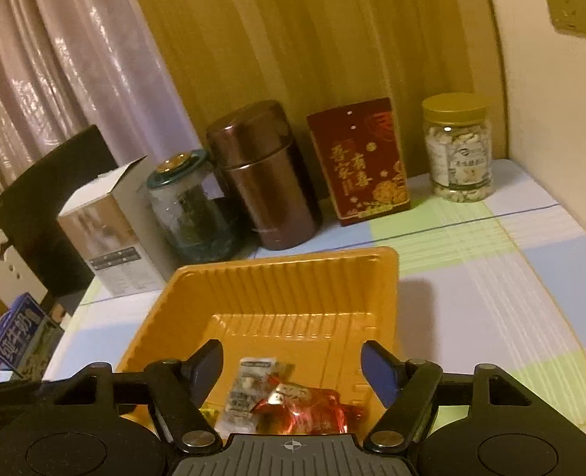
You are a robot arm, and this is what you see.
closer one? pixel x=476, y=231 / pixel x=108, y=81
[1] pixel x=108, y=81
[2] pixel x=476, y=231
Answer: [2] pixel x=476, y=231
I need to know which is nearer the camera, pixel x=192, y=75 or pixel x=331, y=287.
[1] pixel x=331, y=287
[2] pixel x=192, y=75
Answer: [1] pixel x=331, y=287
Depth of pixel x=541, y=164 minus depth of pixel x=556, y=270?
[1] 1.0 in
[2] 0.5 in
[3] 2.0 in
[4] 4.3 in
Answer: [4] 4.3 in
